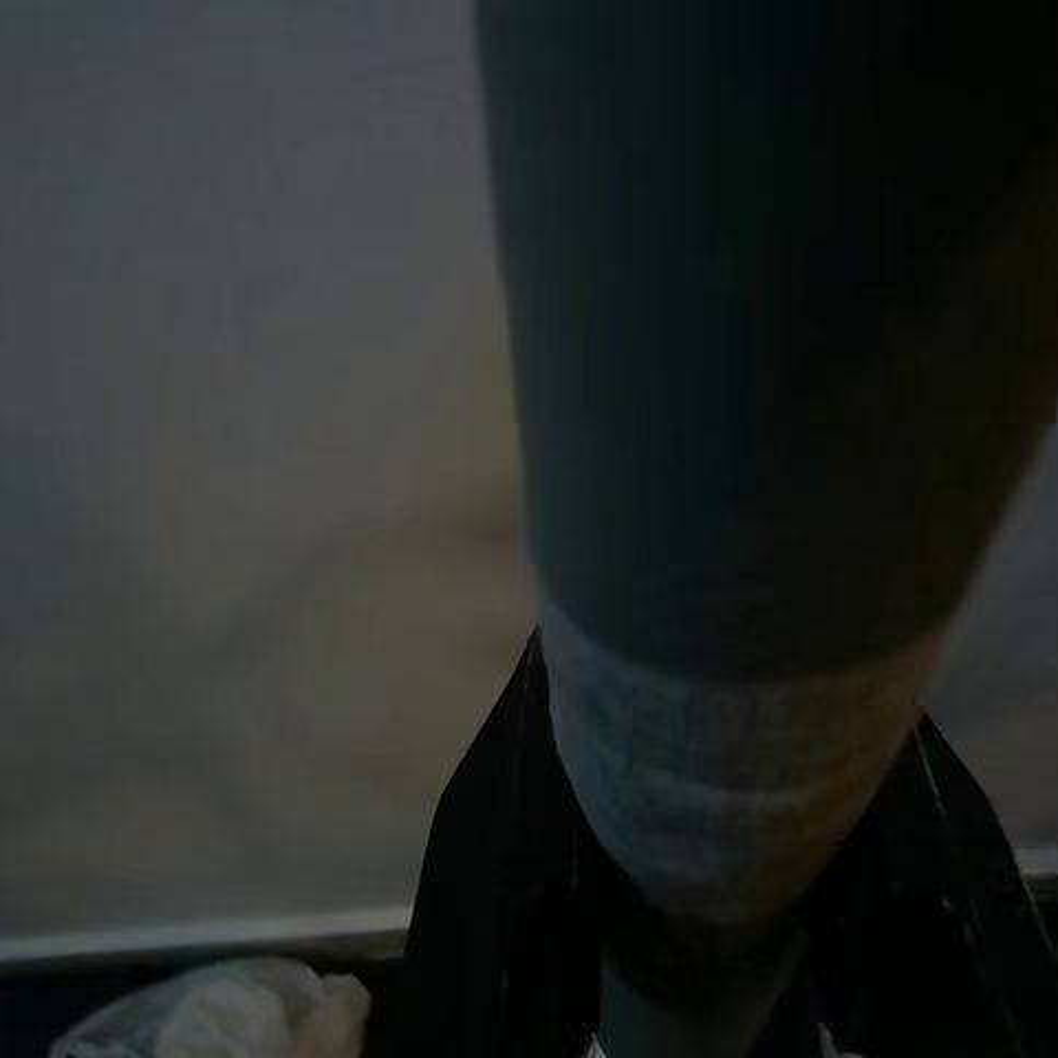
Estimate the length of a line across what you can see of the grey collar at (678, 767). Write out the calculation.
Actual size ≈ 2.3 cm
Opposite edges: (561, 756), (875, 788)
Size in the image = √((875 - 561)² + (788 - 756)²) = 316 px
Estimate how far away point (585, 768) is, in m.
0.064
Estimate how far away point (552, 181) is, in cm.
4.9
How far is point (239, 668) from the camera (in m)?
0.354
